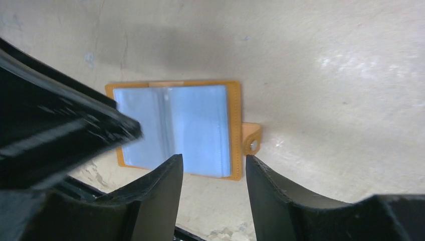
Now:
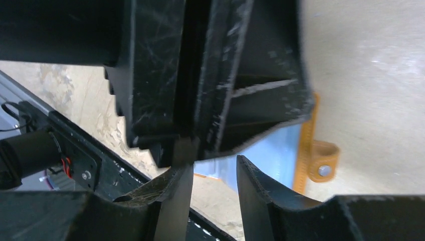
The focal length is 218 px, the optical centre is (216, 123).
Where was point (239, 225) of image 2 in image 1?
[222, 232]
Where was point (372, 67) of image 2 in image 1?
[296, 73]
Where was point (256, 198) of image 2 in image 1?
on the gripper
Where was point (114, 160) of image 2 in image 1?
[93, 195]
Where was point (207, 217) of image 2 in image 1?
[190, 231]
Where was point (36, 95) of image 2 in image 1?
hidden
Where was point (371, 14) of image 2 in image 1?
[286, 34]
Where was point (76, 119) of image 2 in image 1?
hidden
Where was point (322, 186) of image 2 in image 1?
hidden
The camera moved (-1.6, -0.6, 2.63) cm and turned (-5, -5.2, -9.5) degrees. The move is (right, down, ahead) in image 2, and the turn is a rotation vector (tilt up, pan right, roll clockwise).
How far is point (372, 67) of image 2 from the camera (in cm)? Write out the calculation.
In image 1: (296, 73)
Lens distortion: small
Corrected for the turn = (296, 73) rotated by (5, 5.2, 9.5) degrees = (331, 67)
Disparity in x = 331 − 372 = -41 px
Pixels from centre = 331 − 216 = 115 px
Depth = (focal length × move right − pixels from centre × move ahead) ÷ disparity = (218 × (-1.6) − 115 × 2.63) ÷ (-41) = (-348.8 − 302.45) ÷ (-41) = -651.25 ÷ (-41) = 15.9 cm
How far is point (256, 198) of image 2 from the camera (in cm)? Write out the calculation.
In image 1: it moves with the camera, so can't triangulate
Estimated depth ≈ 7.9 cm
